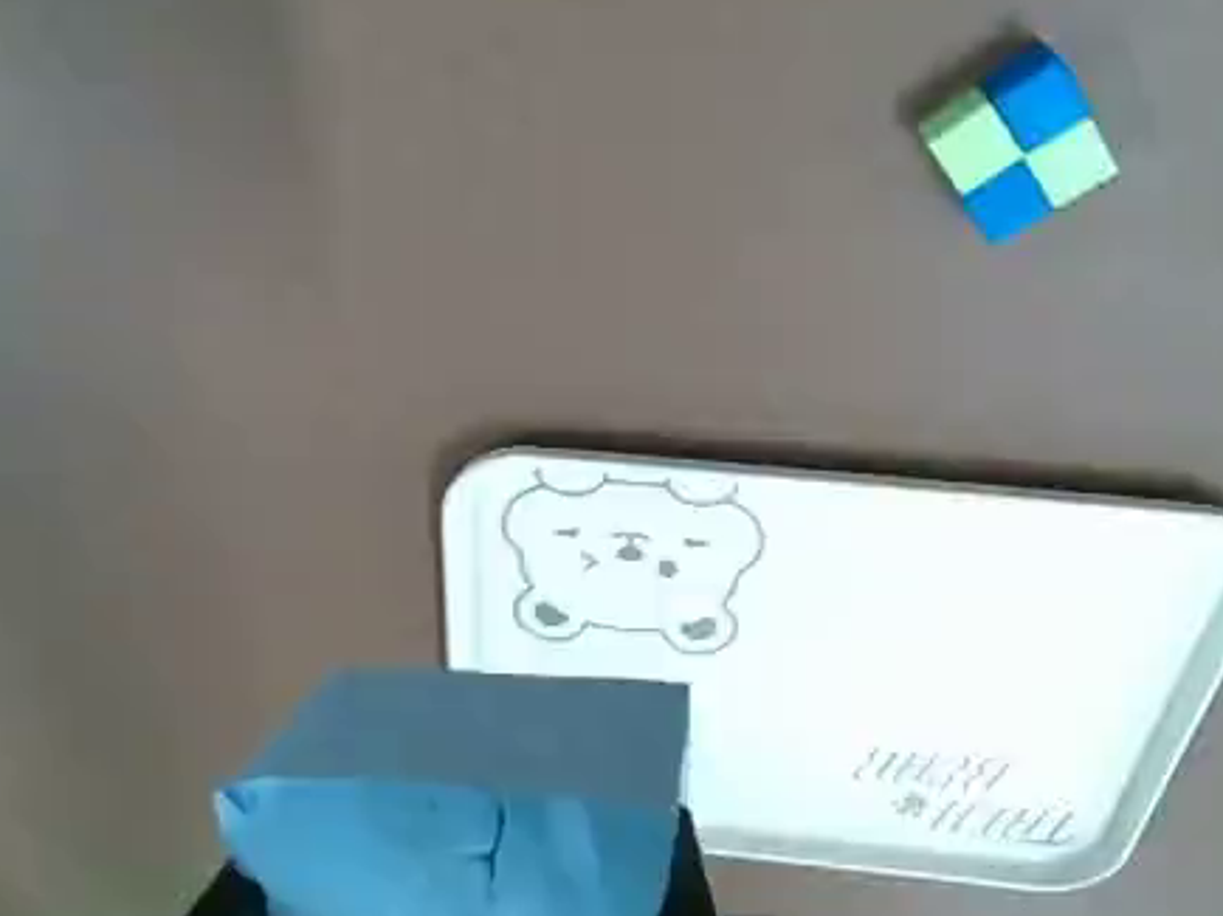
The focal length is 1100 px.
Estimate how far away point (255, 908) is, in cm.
12.8
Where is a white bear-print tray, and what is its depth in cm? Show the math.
Pixel: (951, 683)
Edge pixels: (449, 638), (1207, 706)
Size in the image = √((1207 − 449)² + (706 − 638)²) = 761 px
True size ≈ 31.0 cm
Depth = focal length × true size ÷ size in the image = 1100 × 31.0 ÷ 761 = 44.8 cm
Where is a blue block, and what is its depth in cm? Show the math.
Pixel: (1032, 91)
Edge pixels: (1013, 58), (1062, 133)
Size in the image = √((1062 − 1013)² + (133 − 58)²) = 90 px
True size ≈ 2.6 cm
Depth = focal length × true size ÷ size in the image = 1100 × 2.6 ÷ 90 = 31.8 cm
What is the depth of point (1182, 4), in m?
0.306
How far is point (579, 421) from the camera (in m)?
0.408
